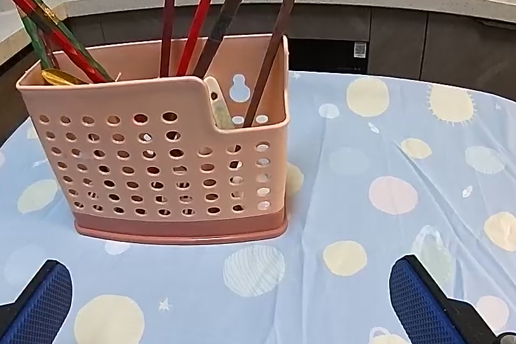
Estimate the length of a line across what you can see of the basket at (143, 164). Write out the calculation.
Real size: about 15.9 cm
Edges: (151, 41), (156, 242)
Apparent size = sqrt((156 - 151)^2 + (242 - 41)^2) = 201 px
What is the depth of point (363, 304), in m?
0.252
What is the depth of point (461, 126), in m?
0.403
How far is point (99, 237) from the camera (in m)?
0.319
